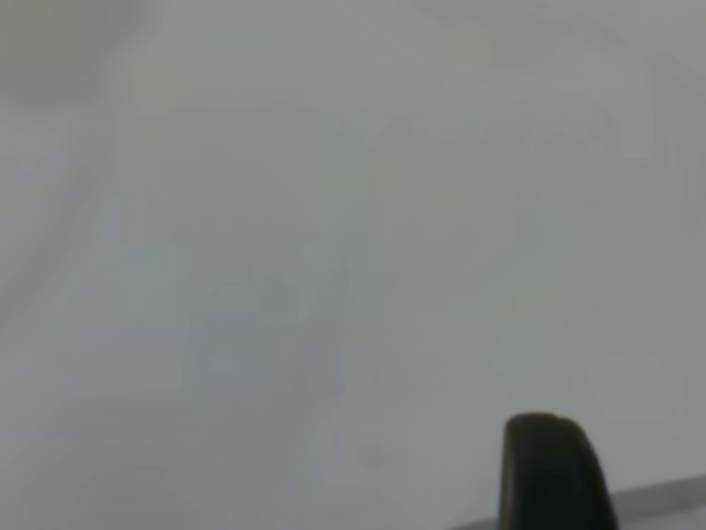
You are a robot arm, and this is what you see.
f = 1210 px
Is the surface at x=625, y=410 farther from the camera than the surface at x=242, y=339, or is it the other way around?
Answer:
The surface at x=625, y=410.
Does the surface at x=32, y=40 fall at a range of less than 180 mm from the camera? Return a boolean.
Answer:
False
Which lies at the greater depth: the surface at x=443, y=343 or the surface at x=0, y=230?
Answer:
The surface at x=443, y=343.
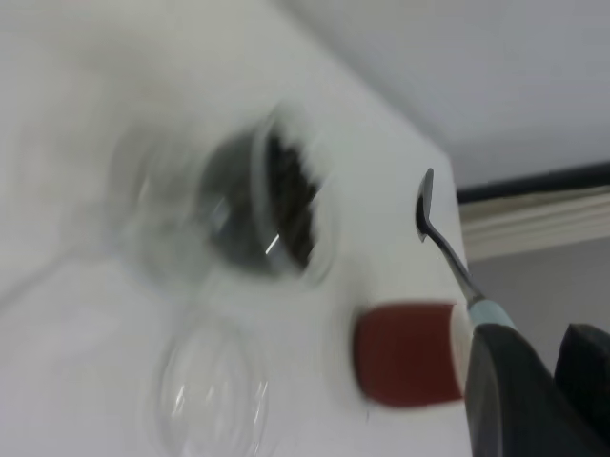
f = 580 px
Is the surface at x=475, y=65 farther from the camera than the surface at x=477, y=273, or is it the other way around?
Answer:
The surface at x=477, y=273.
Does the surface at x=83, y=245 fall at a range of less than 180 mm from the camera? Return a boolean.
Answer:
False
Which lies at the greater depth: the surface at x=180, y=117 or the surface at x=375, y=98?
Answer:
The surface at x=375, y=98.
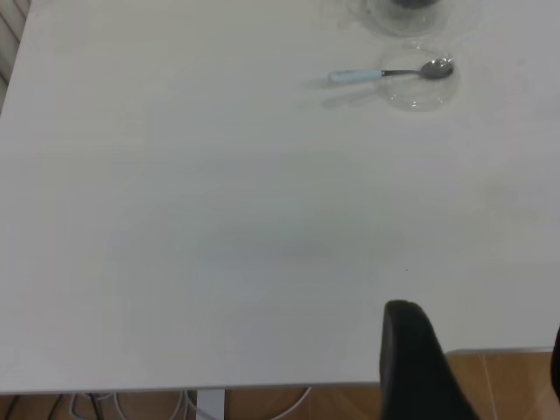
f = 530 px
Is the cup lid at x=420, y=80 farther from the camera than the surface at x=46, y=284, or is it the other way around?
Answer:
The cup lid at x=420, y=80.
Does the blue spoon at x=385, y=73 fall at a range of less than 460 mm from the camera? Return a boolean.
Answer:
False
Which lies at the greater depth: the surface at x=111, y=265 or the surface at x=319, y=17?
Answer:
The surface at x=319, y=17.
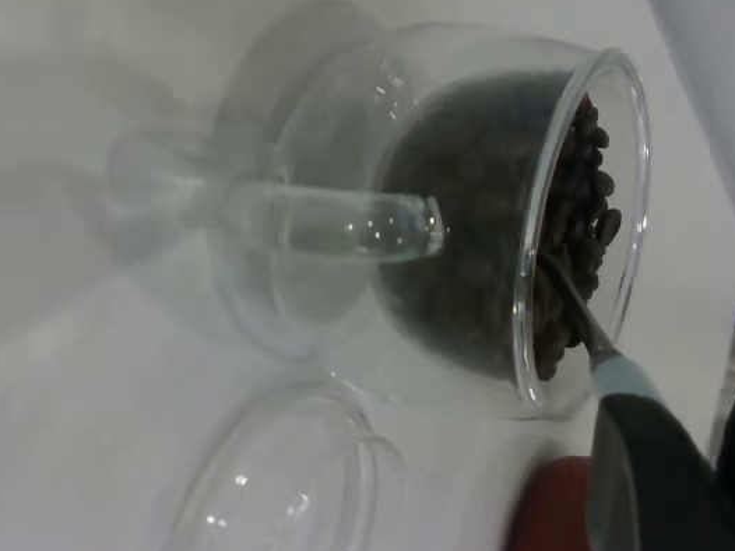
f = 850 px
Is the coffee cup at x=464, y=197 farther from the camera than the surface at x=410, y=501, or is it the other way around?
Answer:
The surface at x=410, y=501.
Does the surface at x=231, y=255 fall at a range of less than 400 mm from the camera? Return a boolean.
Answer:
True
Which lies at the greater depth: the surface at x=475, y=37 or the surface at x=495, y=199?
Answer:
The surface at x=475, y=37.
